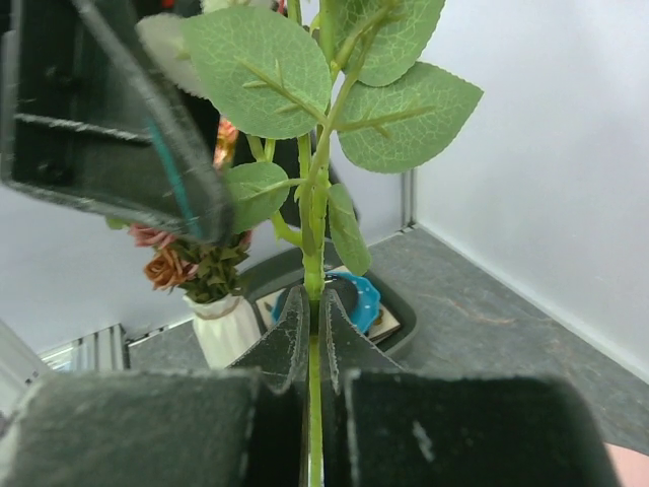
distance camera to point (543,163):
64.2 cm
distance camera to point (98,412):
3.2 cm
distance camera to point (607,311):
62.3 cm
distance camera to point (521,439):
3.0 cm
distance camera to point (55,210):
67.9 cm
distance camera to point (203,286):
45.4 cm
